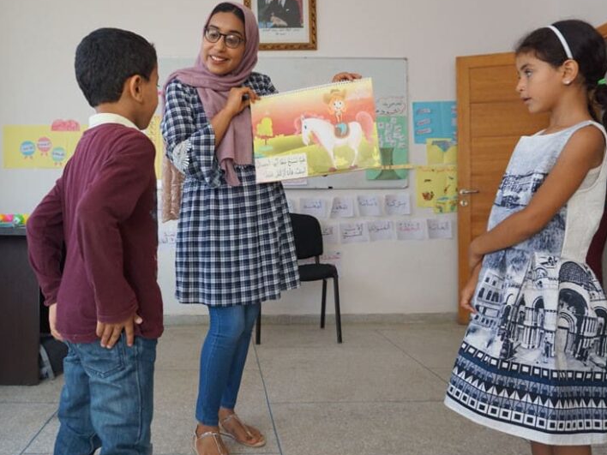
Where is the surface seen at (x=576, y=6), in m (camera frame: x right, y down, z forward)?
(1.97, -1.59, 3.83)

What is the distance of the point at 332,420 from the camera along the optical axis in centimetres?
197

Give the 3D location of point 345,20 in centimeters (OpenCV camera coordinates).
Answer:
(31, -155, 399)

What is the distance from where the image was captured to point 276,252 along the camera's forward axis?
1661 millimetres

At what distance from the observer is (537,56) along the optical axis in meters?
1.13

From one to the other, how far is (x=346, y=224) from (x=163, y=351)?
5.39 ft

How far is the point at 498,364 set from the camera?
3.48 ft

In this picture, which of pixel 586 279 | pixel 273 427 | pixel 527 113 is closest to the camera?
pixel 586 279

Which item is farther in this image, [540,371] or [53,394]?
[53,394]

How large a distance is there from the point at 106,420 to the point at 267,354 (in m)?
2.12

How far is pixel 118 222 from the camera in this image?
0.96 m

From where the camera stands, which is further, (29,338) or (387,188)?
(387,188)

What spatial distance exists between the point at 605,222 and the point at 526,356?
7.42 ft

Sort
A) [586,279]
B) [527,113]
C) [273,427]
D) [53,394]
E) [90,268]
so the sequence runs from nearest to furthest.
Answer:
1. [90,268]
2. [586,279]
3. [273,427]
4. [53,394]
5. [527,113]

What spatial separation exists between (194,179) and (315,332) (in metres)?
2.25

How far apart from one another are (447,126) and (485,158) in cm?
38

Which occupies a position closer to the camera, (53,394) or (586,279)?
(586,279)

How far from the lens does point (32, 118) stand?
3.87 meters

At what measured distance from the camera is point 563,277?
105cm

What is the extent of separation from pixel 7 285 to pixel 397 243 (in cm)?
263

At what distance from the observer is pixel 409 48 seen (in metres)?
4.02

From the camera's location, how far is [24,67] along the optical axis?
386 centimetres

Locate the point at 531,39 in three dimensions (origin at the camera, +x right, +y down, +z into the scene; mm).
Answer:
(489, -403, 1140)
